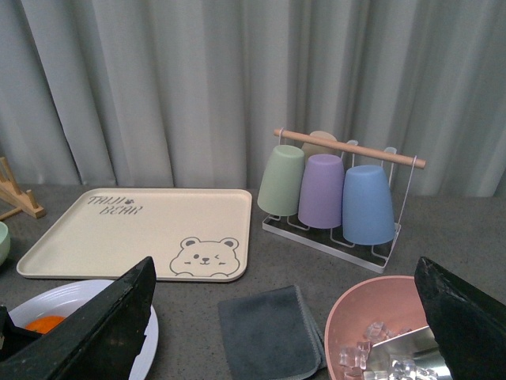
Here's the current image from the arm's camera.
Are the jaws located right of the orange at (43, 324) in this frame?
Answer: Yes.
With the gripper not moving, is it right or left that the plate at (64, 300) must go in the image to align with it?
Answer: Right.
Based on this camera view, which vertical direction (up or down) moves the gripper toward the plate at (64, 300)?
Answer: Down.
